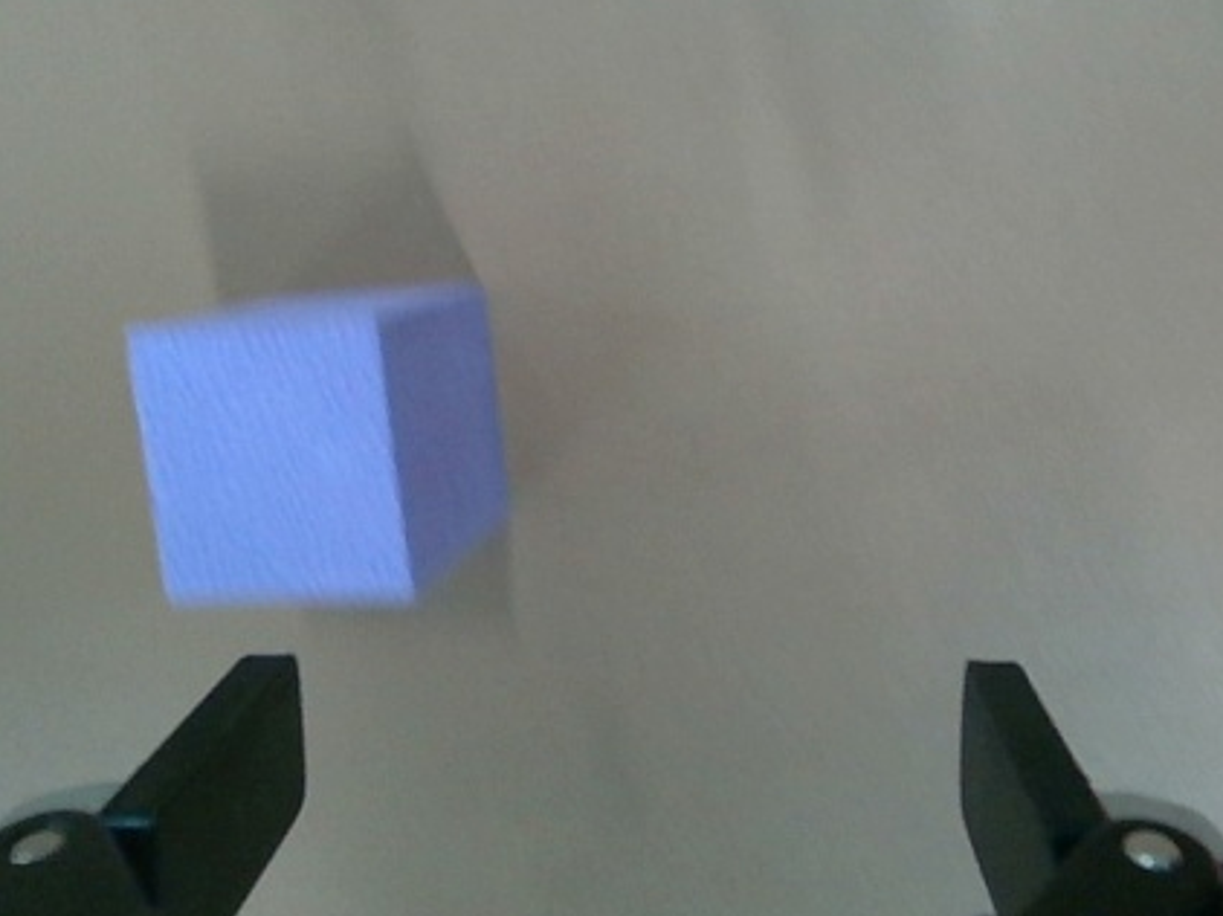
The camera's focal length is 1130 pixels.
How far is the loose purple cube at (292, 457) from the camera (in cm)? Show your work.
Actual size ≈ 8.1 cm
Edges: (146, 474), (500, 434)
Size in pixels = √((500 − 146)² + (474 − 434)²) = 356 px
Distance from the camera = focal length × actual size / size in pixels = 1130 × 8.1 / 356 = 25.7 cm
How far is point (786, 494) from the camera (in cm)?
28.2
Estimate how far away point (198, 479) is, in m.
0.24
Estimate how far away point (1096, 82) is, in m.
0.26
